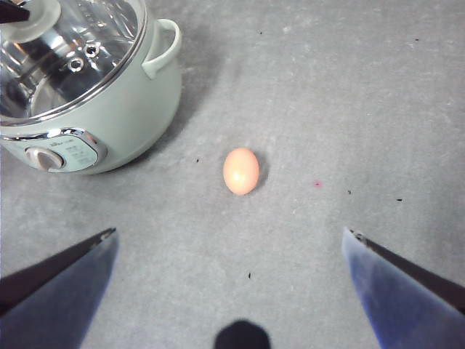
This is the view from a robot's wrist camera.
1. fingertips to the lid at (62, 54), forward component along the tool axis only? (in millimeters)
353 millimeters more.
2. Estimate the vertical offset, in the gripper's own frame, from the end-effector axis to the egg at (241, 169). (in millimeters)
It's 58 millimeters down.
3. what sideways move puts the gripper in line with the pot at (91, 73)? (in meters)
0.202 meters to the left, more or less.
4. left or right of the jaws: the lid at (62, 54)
I'm going with left.
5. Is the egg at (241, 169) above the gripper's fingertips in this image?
Yes.
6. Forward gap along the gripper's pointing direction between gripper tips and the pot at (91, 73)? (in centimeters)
The pot at (91, 73) is 35.9 centimeters ahead.
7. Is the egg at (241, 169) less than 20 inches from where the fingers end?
yes
